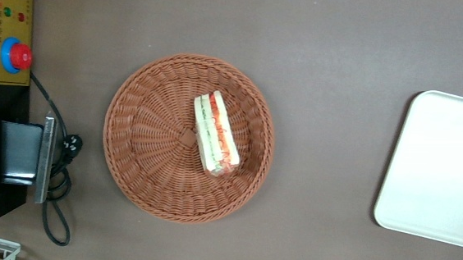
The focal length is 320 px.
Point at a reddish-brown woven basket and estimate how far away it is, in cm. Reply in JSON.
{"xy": [149, 141], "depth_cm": 58.4}
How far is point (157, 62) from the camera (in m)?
0.531
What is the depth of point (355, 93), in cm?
57.0
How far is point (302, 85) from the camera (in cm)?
57.2
